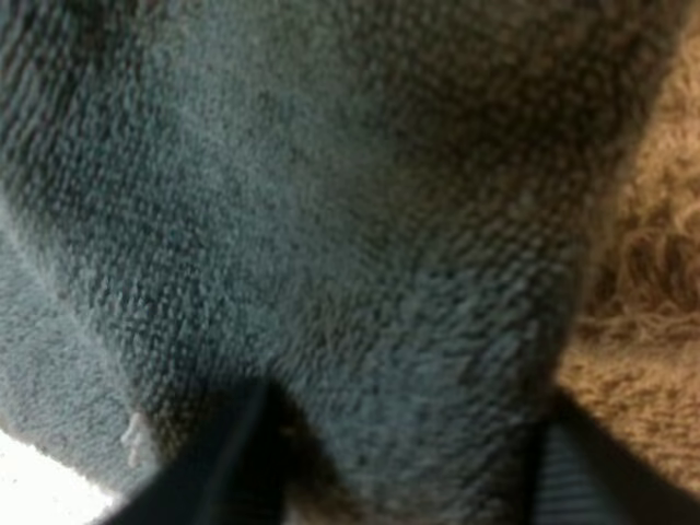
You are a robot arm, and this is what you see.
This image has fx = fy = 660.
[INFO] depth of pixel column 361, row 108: 10.7 cm
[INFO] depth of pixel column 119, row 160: 12.5 cm
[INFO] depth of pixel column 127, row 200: 12.7 cm
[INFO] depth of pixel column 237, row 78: 11.5 cm
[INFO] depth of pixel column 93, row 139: 12.5 cm
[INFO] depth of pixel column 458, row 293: 11.1 cm
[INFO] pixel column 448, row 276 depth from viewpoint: 11.0 cm
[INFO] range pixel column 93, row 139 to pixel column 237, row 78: 3.1 cm
